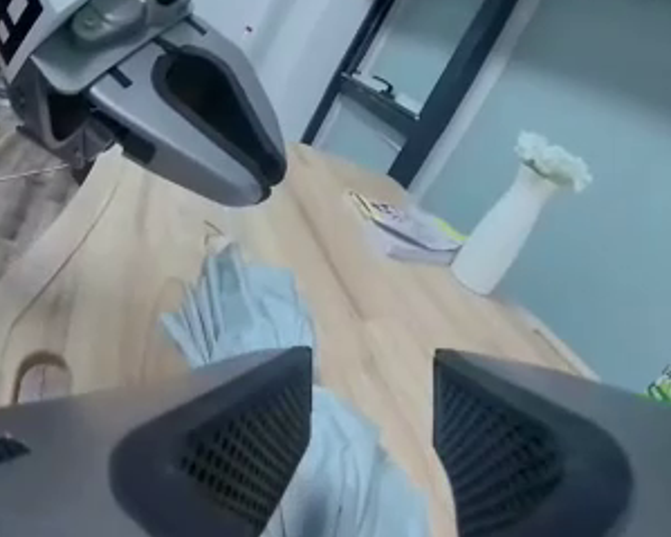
- distance camera to the spot at pixel column 149, row 93 (cm): 13.3
- depth of the spot at pixel column 649, row 158 (cm): 64.6
- the spot at pixel column 378, row 421 depth (from camera) (cm): 29.1
